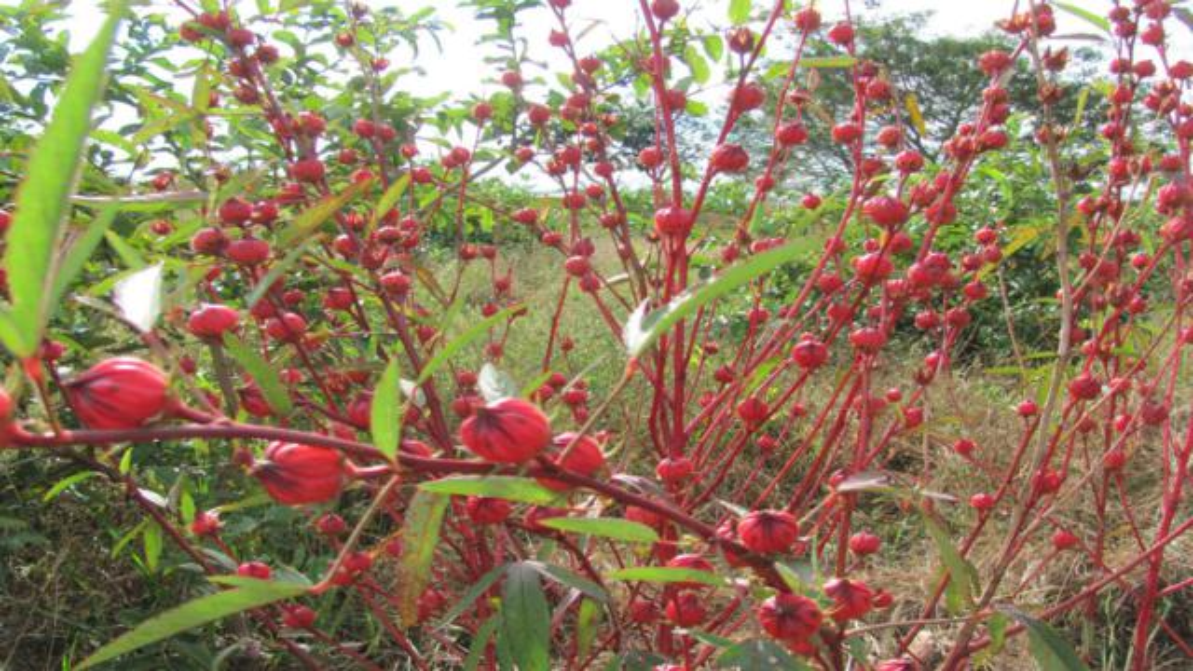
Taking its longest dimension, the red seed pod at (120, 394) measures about 0.03 m.
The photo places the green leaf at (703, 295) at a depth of 0.45 m.
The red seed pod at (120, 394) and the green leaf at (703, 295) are 0.21 m apart.
